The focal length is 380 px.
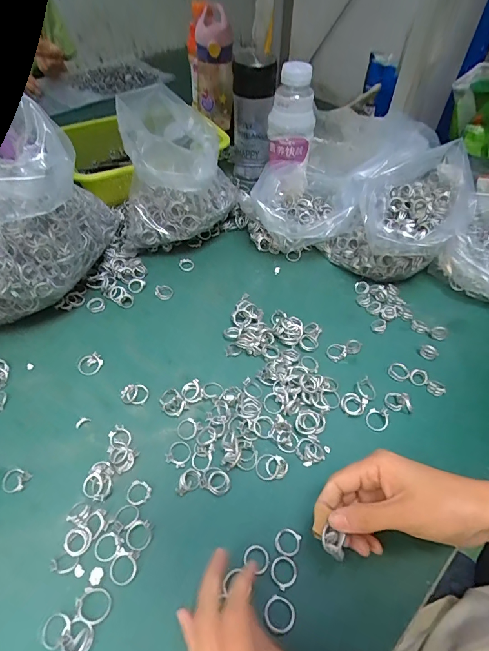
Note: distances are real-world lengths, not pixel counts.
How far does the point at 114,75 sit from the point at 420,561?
44.25 inches

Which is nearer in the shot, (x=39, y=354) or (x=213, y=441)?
(x=213, y=441)

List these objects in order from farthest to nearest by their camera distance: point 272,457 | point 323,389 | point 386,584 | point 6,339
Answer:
1. point 6,339
2. point 323,389
3. point 272,457
4. point 386,584

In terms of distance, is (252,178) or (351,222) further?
(252,178)

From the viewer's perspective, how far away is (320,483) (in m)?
0.340

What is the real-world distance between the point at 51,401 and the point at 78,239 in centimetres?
18.2

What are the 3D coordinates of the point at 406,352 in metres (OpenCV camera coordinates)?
(0.187, 0.031, 0.437)

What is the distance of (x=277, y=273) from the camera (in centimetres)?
52.2

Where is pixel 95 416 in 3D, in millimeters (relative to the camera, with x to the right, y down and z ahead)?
(-152, 93, 384)

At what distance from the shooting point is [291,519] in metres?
0.322

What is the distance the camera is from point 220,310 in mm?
482

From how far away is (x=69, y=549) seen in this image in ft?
0.992

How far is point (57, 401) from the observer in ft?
1.297

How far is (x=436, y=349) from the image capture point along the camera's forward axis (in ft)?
1.435

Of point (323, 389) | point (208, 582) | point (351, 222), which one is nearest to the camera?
point (208, 582)

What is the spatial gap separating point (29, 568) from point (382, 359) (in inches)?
15.08

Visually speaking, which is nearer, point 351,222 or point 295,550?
point 295,550

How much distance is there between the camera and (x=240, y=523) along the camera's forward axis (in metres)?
0.321

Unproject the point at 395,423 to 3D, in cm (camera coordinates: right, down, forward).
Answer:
(15.4, 10.0, 38.6)

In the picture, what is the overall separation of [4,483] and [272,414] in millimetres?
252

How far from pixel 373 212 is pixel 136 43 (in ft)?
6.230

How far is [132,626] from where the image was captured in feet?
0.906

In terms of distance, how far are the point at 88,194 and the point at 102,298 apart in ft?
0.429
